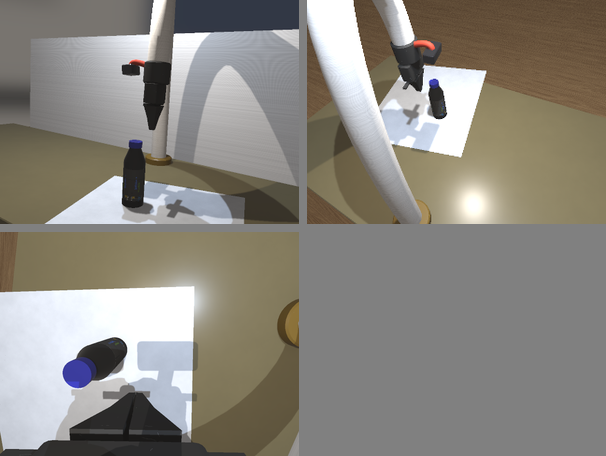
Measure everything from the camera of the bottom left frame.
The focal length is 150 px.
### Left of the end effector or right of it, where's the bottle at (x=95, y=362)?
left

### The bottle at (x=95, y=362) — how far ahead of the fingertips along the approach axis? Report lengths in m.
0.039

